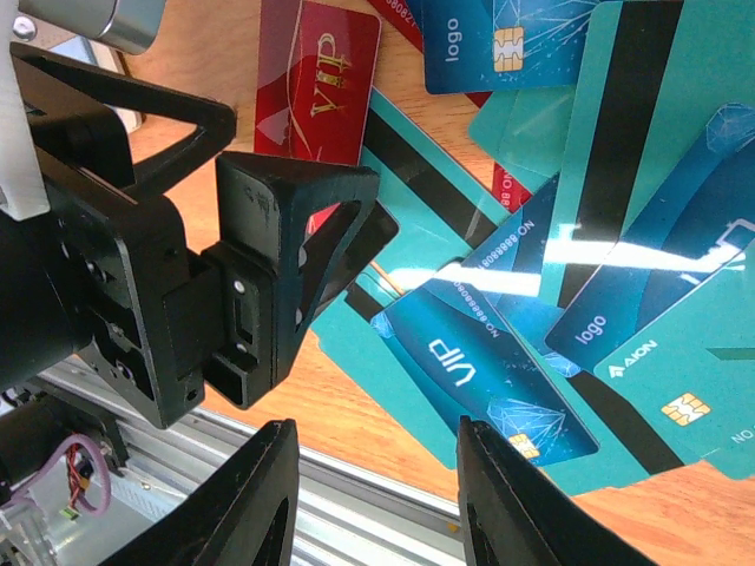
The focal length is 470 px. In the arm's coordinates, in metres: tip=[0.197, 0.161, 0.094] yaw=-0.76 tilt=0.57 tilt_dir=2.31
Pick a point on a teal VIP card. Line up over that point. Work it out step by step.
Teal VIP card: at (632, 129)
Where the gripper would land: (507, 296)
Offset right in the picture ≈ 0.028 m
Offset up in the picture ≈ 0.057 m
Picture right, in the arm's axes = (cos(yaw), sin(yaw)) = (cos(-0.76), sin(-0.76)) = (0.725, -0.689)
Picture up, in the arm's axes = (-sin(yaw), cos(yaw)) = (0.689, 0.725)
Move = offset right × picture right + offset up × picture up = 0.028 × (0.725, -0.689) + 0.057 × (0.689, 0.725) = (0.060, 0.022) m
New position = tip + move = (0.197, 0.161) + (0.060, 0.022) = (0.257, 0.183) m
Length of the move = √(0.060² + 0.022²) = 0.064 m
Lined up before moving (within 0.02 m)? 0.064 ≥ 0.02, so no
